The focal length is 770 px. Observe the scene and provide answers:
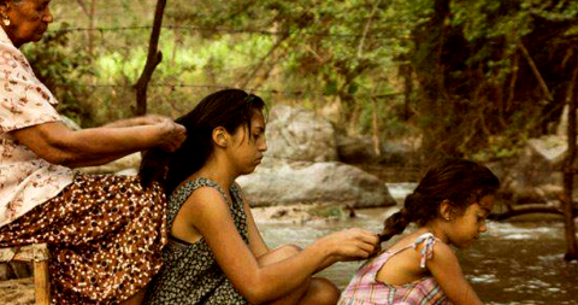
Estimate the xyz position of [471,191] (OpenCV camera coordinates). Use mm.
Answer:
(702, 149, 2978)

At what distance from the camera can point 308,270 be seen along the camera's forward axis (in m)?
2.61

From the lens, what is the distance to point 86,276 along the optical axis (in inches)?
105

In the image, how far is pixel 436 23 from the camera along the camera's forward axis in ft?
41.2

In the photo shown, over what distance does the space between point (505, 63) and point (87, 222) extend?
28.1ft

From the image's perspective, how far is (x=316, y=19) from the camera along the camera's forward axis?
11120 millimetres

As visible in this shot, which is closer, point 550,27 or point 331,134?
point 550,27

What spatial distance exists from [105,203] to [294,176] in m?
8.47

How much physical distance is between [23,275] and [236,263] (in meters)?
2.82

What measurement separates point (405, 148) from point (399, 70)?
2083 mm

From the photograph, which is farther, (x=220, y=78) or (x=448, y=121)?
(x=220, y=78)

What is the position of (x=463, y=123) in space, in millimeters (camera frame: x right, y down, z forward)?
(2761, -457, 12312)

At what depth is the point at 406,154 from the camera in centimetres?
1511

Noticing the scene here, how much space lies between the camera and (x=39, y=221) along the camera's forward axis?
262 centimetres

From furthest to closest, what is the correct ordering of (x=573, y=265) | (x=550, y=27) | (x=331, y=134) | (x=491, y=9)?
(x=331, y=134)
(x=550, y=27)
(x=491, y=9)
(x=573, y=265)

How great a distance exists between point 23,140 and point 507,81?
1059 cm

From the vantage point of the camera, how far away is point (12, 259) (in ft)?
8.51

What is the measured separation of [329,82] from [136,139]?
379 inches

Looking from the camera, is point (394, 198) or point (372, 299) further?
point (394, 198)

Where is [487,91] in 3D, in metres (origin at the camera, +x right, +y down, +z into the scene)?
(3.12, -0.97, 12.24)

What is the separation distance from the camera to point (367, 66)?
12.0 meters

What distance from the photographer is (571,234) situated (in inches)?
240

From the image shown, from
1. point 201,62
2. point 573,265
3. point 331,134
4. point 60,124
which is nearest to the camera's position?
point 60,124
